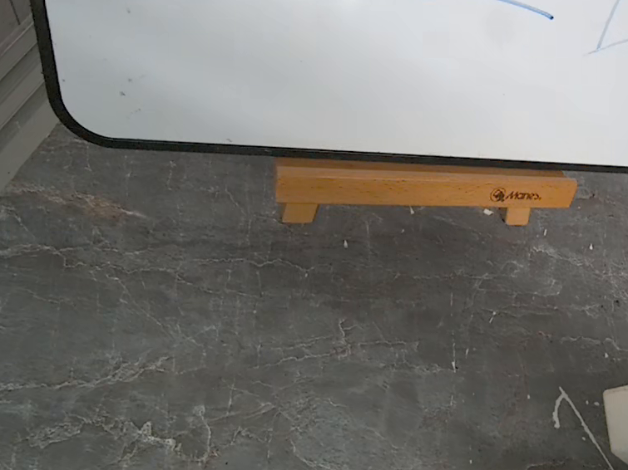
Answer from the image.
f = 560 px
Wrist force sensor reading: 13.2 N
Input: Where along the depth axis is pixel column 160, row 116, counting from the camera? Tell me briefly.
Output: Pixel column 160, row 116 sits about 0.308 meters away.
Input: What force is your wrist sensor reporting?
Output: 13.2 N
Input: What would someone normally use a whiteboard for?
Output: It is normally used for writing or drawing with markers that can be wiped off.
Input: Tell me the distance between the camera and the wooden stand at column 421, row 188. Tell me briefly.
Output: It's roughly 0.323 meters from the lens.
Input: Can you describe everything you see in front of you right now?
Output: I see a white board with rounded corners and a black edge across the top of my view, with a few blue marks on it. Beneath its lower edge is a wooden piece with two short feet and a dark printed logo. The surface below is dark grey with pale, marble-like veins, and part of an off-white object shows at the lower right.
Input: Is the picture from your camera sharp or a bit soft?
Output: A bit soft
